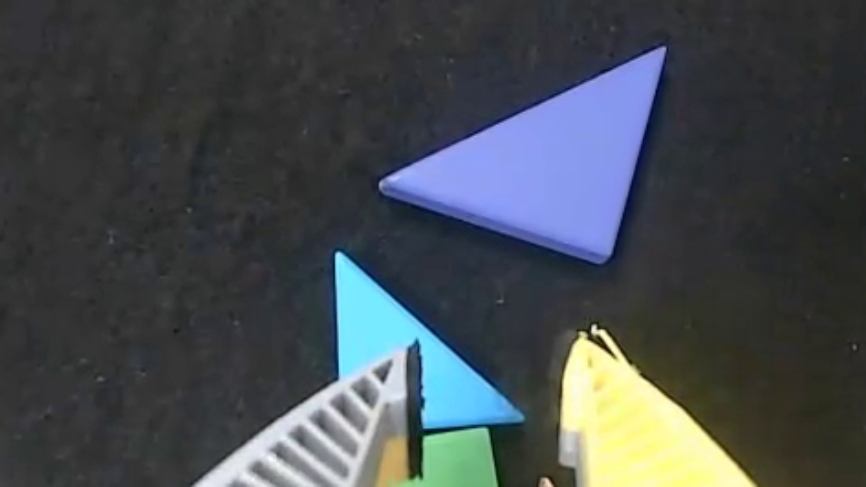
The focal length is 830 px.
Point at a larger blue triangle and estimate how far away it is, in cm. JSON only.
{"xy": [541, 178], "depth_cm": 16.5}
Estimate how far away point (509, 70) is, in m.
0.178
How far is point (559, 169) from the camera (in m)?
0.165
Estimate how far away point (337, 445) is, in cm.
10.8
